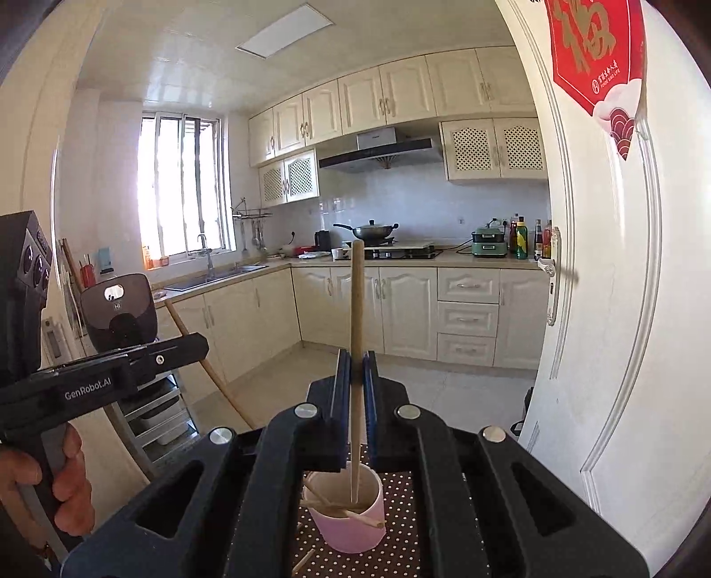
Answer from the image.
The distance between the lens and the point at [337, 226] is 2.36 m.
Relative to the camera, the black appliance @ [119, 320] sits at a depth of 0.61 m.
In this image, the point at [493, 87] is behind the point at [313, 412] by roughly 1.18 m.
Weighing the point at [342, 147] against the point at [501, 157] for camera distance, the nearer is the point at [501, 157].
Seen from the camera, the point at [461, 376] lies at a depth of 1.66 m.
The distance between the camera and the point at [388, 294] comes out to 1.86 m.
